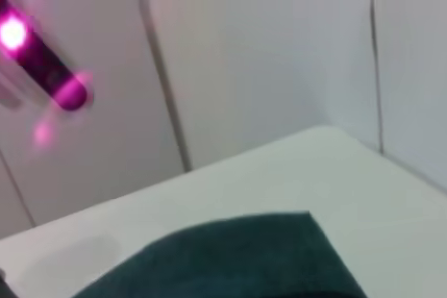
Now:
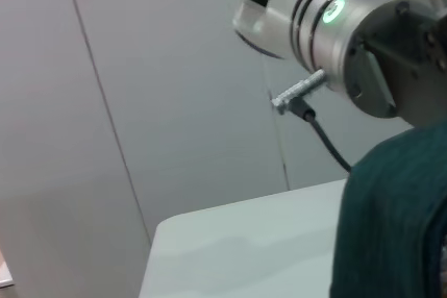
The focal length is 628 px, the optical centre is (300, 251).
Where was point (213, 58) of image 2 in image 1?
out of view
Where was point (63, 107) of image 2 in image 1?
out of view
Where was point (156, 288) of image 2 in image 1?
out of view
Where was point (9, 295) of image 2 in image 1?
out of view
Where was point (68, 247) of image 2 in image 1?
out of view
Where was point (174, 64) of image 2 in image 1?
out of view
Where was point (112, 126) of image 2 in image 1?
out of view
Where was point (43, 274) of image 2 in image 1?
out of view
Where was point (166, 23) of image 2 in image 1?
out of view
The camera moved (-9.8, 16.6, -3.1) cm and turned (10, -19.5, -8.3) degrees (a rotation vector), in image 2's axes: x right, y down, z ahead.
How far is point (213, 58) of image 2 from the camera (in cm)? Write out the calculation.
In image 1: out of view, so can't triangulate
Depth ≈ 140.5 cm
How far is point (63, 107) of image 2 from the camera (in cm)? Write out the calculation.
In image 1: out of view, so can't triangulate
Depth ≈ 145.9 cm
